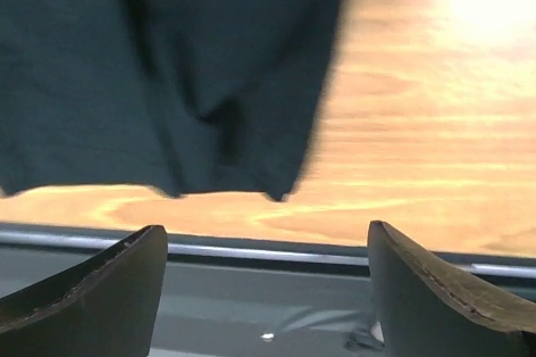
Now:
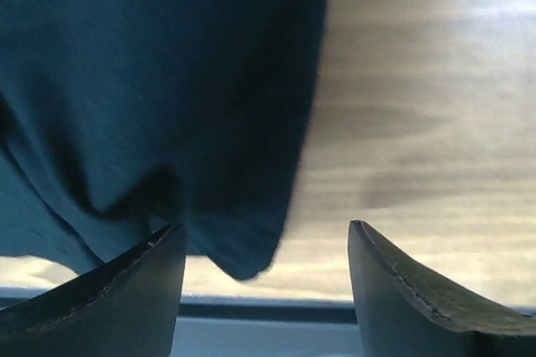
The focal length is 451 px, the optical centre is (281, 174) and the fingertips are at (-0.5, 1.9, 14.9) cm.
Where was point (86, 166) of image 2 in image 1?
[198, 88]
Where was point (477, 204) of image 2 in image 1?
[435, 151]
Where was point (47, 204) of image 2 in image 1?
[157, 126]
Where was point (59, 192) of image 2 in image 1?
[176, 105]
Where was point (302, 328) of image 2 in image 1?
[309, 275]
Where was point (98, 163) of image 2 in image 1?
[206, 84]
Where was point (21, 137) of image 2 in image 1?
[158, 73]
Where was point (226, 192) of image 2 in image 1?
[266, 127]
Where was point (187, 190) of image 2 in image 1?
[244, 125]
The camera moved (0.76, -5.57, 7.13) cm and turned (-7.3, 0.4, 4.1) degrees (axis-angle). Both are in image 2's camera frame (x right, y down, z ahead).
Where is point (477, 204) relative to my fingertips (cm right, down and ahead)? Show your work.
In image 1: (435, 151)
Lens distortion: small
With the camera's turn undone = (435, 151) rotated by (7.3, -0.4, -4.1) degrees = (430, 82)
Shift in y = 82 - 204 = -122 px
Pixels from centre = 82 - 174 = -92 px
Depth = (focal length · move down - pixels from centre · move ahead) / shift = (451 · (-5.57) - (-92) · 7.13) / (-122) = (-2512.07 - (-655.96)) / (-122) = -1856.11 / (-122) = 15.2 cm
Right of the camera = (x - centre x) · depth / focal length = (477 - 281) · 15.2 / 451 = 6.6 cm
Down from the camera = (y - centre y) · depth / focal length = (204 - 174) · 15.2 / 451 = 1.0 cm
From the fingertips = (right, down, depth) - fingertips = (6.6, 1.0, 15.2) - (-0.5, 1.9, 14.9) = (7.1, -0.9, 0.3) cm
Would closing now pinch that exact spot? no
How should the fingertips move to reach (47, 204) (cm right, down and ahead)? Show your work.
In image 1: (157, 126)
Lens distortion: small
With the camera's turn undone = (157, 126) rotated by (7.3, -0.4, -4.1) degrees = (146, 76)
Shift in y = 76 - 204 = -128 px
Pixels from centre = 76 - 174 = -98 px
Depth = (focal length · move down - pixels from centre · move ahead) / shift = (451 · (-5.57) - (-98) · 7.13) / (-128) = (-2512.07 - (-698.74)) / (-128) = -1813.33 / (-128) = 14.2 cm
Right of the camera = (x - centre x) · depth / focal length = (47 - 281) · 14.2 / 451 = -7.4 cm
Down from the camera = (y - centre y) · depth / focal length = (204 - 174) · 14.2 / 451 = 0.9 cm
From the fingertips = (right, down, depth) - fingertips = (-7.4, 0.9, 14.2) - (-0.5, 1.9, 14.9) = (-6.9, -1.0, -0.7) cm
Would closing now pinch that exact spot? no
